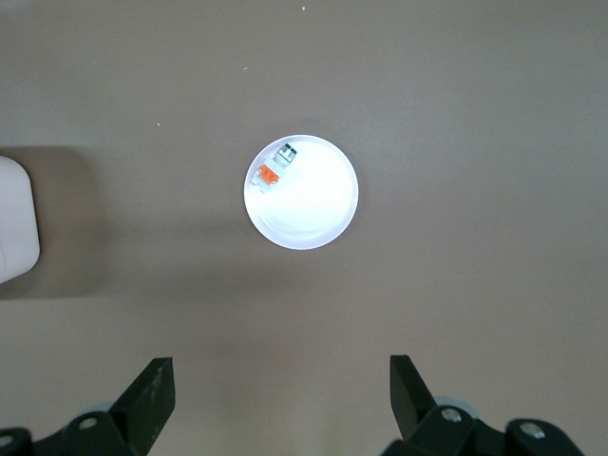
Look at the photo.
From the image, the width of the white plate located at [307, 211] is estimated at 18.2 centimetres.
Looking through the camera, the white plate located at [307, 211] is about 60.9 centimetres away.
